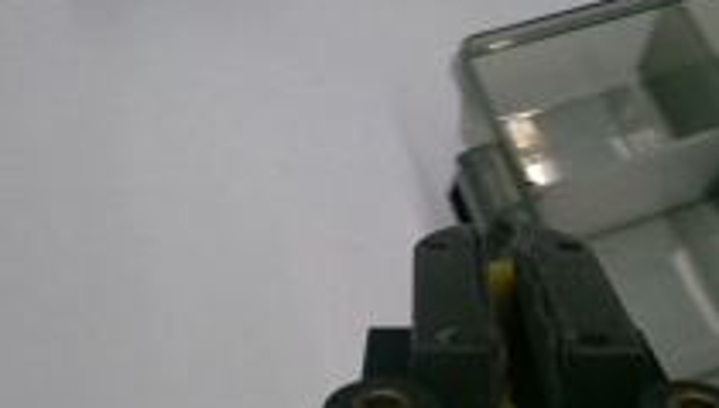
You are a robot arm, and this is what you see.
**Question:** How much extra depth does pixel (70, 252) have over pixel (563, 399)?
**Answer:** 6.4 in

**Question:** How much extra depth does pixel (433, 29) have over pixel (104, 324)?
**Answer:** 1.6 in

**Question:** How much extra depth does pixel (710, 25) have over pixel (617, 358)?
**Answer:** 6.2 in

